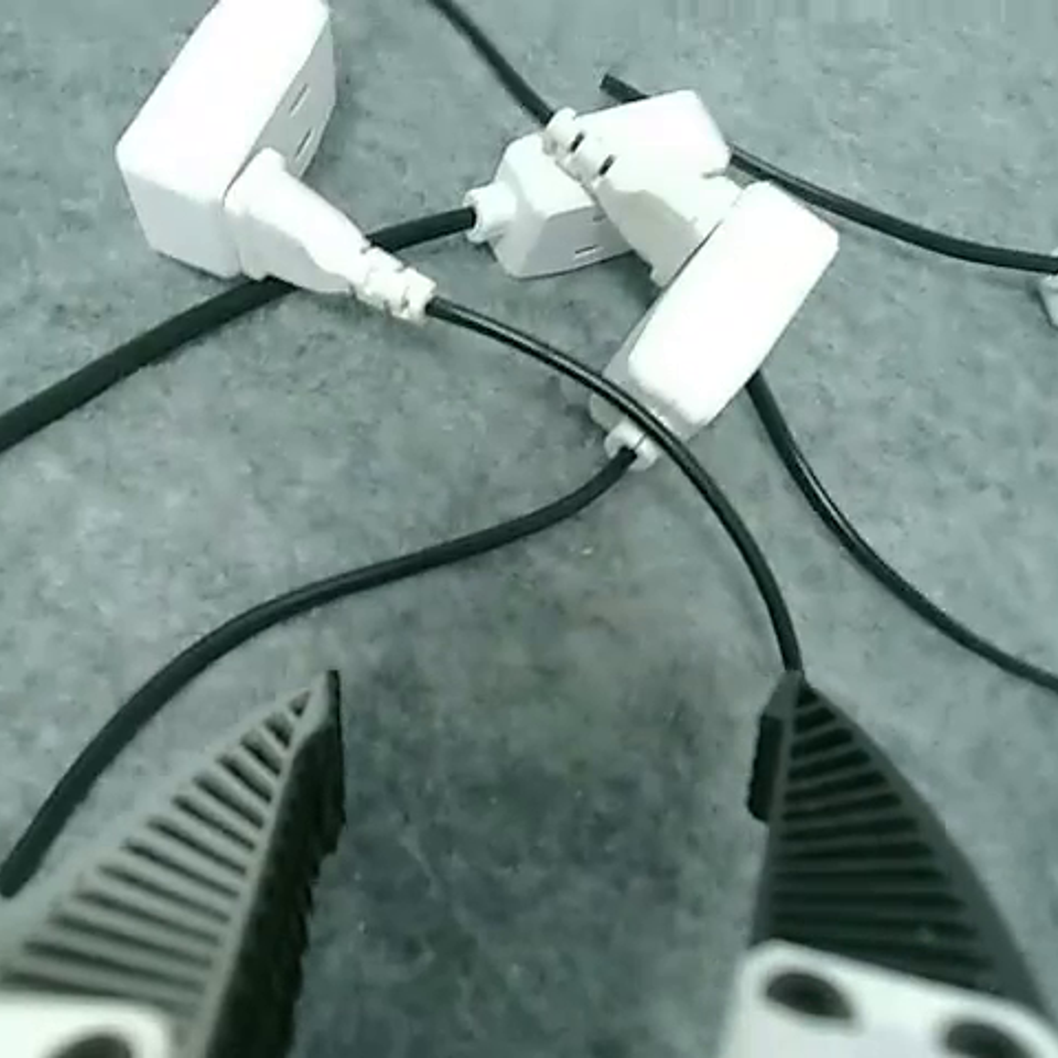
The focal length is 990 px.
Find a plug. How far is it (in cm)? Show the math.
Pixel: (309, 239)
Opposite edges: (231, 187), (375, 307)
Span in the image = sqrt((375 - 231)^2 + (307 - 187)^2) = 187 px
True span: about 3.2 cm
Depth = focal length * true span / span in the image = 990 * 3.2 / 187 = 16.9 cm
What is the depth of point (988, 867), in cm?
18.9
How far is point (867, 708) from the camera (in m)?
0.20
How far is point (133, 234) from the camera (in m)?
0.20
